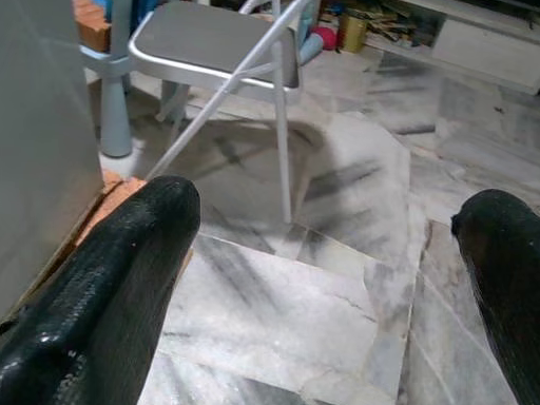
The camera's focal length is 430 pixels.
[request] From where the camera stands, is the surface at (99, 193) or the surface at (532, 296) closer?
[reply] surface at (532, 296)
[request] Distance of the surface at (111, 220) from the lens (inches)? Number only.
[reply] 3.0
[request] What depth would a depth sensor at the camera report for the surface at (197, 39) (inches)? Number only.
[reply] 38.8
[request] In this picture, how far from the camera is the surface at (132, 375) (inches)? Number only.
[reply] 2.9
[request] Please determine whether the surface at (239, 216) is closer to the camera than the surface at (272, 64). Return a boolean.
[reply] false
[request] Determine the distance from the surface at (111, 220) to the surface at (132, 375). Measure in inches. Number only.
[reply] 1.0
